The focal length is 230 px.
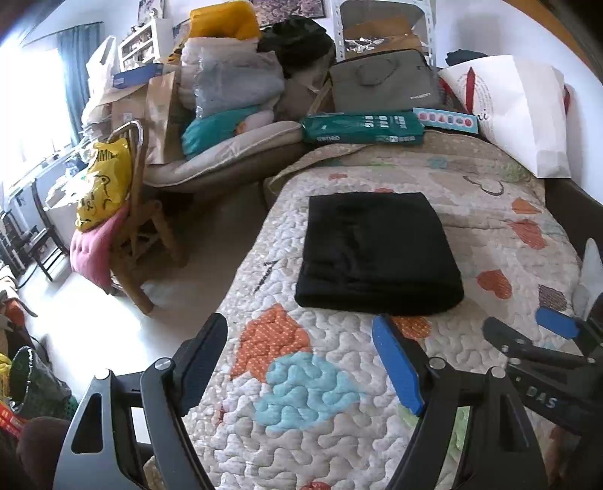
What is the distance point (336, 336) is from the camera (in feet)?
0.756

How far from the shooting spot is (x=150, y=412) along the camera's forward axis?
0.149ft

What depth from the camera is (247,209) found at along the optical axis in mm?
1174

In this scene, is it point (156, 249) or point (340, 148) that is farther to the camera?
point (156, 249)

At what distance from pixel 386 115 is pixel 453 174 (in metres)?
0.254

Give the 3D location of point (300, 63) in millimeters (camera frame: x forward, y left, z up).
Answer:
(824, -3, 899)

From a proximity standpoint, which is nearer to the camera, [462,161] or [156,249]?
[462,161]

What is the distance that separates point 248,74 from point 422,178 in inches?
26.20

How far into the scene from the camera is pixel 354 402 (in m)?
0.175

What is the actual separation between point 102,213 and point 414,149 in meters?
0.974

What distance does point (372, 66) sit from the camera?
60.7cm

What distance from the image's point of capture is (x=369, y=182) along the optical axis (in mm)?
458

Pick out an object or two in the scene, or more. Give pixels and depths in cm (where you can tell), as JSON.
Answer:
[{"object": "grey laptop bag", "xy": [384, 81], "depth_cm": 60.4}, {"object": "pants", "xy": [379, 253], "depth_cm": 24.9}, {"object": "quilt", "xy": [309, 377], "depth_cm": 20.1}, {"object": "wooden chair", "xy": [141, 241], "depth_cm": 72.9}, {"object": "white pillow", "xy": [516, 109]}, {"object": "yellow bag", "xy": [103, 185]}]

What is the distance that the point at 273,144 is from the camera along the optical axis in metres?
0.550

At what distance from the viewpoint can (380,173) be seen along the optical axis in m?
0.493

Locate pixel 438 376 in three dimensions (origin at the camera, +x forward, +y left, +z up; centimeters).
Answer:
(6.1, -4.7, -4.2)

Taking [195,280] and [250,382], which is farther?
[195,280]

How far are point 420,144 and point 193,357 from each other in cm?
64.2
